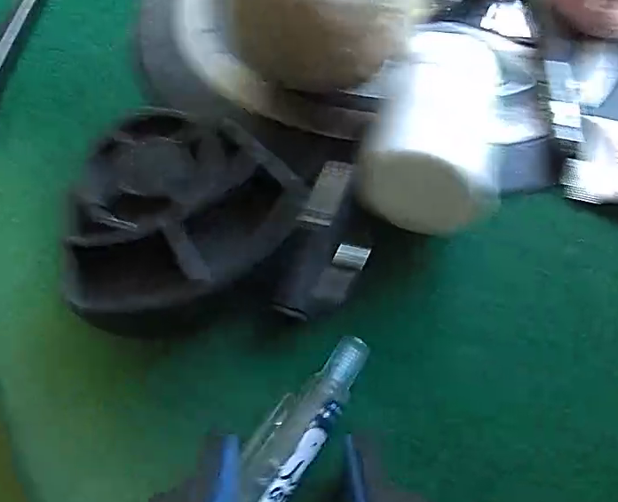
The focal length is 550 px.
Which is the closer of the two, the spot at pixel <362, 491> or the spot at pixel <83, 404>?
a: the spot at pixel <362, 491>
b: the spot at pixel <83, 404>
a: the spot at pixel <362, 491>

Which is the closer of the two, the spot at pixel <184, 235> or the spot at pixel <53, 334>?
a: the spot at pixel <184, 235>
b: the spot at pixel <53, 334>
a: the spot at pixel <184, 235>

Which is the closer of the two, the spot at pixel <156, 394> or the spot at pixel <478, 19>?
a: the spot at pixel <156, 394>
b: the spot at pixel <478, 19>
a: the spot at pixel <156, 394>

How far does the camera sit from the spot at pixel <12, 97>?
a: 0.210 meters
b: 0.097 meters
c: 0.045 meters
d: 0.021 meters
a: 0.210 meters

how far the spot at pixel <362, 491> from the spot at pixel <184, 235>
a: 0.128 meters
b: 0.073 meters
b: 0.073 meters

